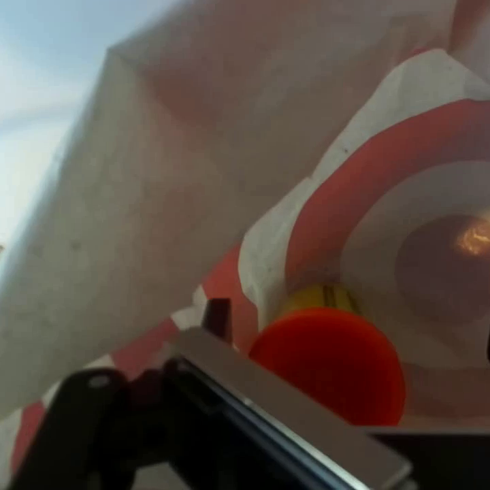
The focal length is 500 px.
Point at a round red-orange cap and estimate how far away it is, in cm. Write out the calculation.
Position in the image: (337, 367)
Endpoints: (278, 319), (405, 402)
Span in pixels = √((405 − 278)² + (402 − 319)²) = 152 px
True span ≈ 4.5 cm
Depth = focal length × true span ÷ span in pixels = 500 × 4.5 ÷ 152 = 14.8 cm
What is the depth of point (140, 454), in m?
0.11
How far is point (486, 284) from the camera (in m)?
0.20
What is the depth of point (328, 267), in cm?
20.4
